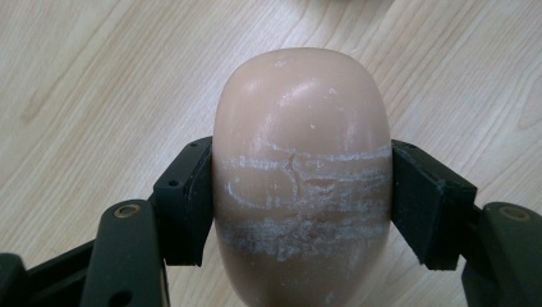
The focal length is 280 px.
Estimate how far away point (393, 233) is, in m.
0.153
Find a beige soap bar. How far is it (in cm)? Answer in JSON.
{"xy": [302, 145], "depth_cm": 6.7}
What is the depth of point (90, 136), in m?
0.157
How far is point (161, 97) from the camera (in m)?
0.152
